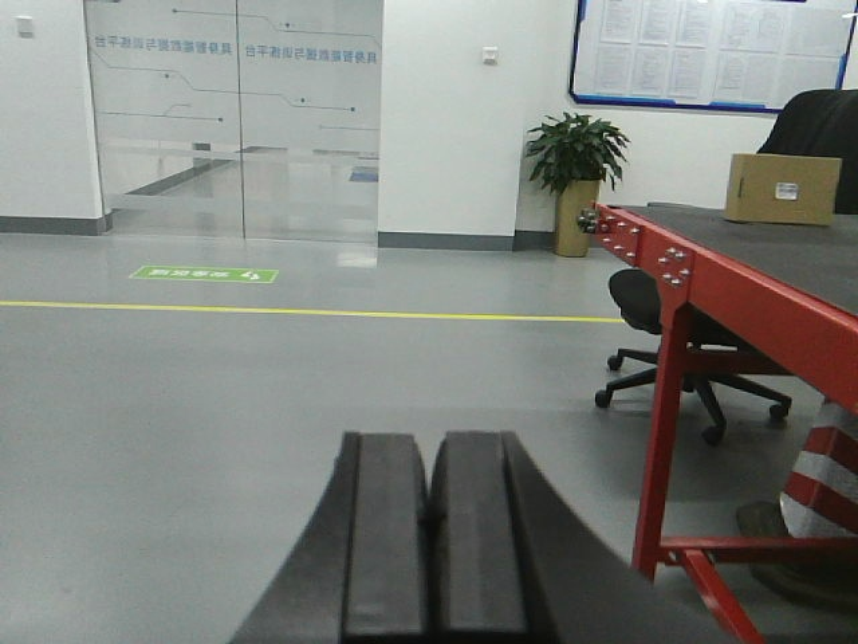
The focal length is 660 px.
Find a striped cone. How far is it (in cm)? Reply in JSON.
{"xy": [821, 490], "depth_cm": 145.5}
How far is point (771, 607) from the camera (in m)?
1.415
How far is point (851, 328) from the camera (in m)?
0.793
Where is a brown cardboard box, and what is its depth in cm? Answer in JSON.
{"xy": [775, 188], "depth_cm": 147.7}
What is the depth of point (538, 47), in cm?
448.3
